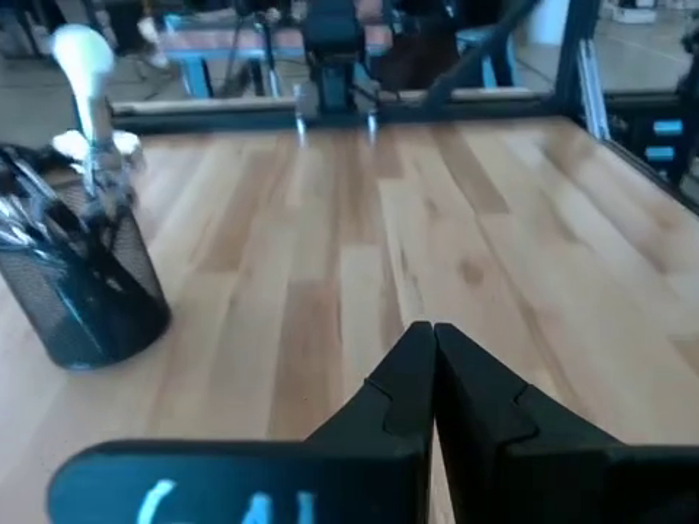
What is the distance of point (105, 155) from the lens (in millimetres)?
617

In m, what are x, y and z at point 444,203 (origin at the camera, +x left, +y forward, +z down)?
(-0.102, 0.493, -0.062)

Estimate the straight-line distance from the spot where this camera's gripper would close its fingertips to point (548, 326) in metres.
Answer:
0.249

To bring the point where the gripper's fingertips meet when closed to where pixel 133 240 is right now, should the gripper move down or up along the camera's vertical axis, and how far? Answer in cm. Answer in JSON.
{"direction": "up", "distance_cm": 3.4}

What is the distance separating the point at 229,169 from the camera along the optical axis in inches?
23.66

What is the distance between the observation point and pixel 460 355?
8.5 centimetres

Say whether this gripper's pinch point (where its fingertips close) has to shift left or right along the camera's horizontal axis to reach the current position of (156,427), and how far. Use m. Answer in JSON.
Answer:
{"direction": "left", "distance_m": 0.131}

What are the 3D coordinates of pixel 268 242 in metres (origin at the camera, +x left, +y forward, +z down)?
(0.074, 0.448, -0.018)

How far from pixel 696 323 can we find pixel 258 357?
0.311 metres

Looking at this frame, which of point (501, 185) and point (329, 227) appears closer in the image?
point (329, 227)

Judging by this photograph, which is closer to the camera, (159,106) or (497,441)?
(497,441)

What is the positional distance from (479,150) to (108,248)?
0.468 metres

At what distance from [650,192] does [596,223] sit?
109 mm

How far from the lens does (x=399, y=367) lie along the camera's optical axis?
0.079m

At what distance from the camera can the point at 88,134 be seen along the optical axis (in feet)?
2.034

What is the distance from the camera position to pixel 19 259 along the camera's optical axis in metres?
0.276

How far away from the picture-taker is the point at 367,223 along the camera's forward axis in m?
0.467

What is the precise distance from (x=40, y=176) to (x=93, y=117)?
1.072ft

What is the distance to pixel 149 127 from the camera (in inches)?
28.70

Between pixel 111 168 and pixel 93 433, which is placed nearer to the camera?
pixel 93 433

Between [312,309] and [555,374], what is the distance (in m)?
0.178

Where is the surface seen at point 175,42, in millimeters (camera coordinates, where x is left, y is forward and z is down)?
(579, 1649, -736)

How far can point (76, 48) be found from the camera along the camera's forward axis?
57.1cm

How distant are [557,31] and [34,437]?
0.798 meters

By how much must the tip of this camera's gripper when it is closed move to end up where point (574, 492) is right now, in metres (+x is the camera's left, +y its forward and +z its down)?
(0.000, -0.066, 0.001)

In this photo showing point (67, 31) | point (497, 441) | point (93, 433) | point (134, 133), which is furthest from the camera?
point (134, 133)

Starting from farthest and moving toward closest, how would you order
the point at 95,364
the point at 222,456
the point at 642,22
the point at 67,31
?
1. the point at 642,22
2. the point at 67,31
3. the point at 95,364
4. the point at 222,456
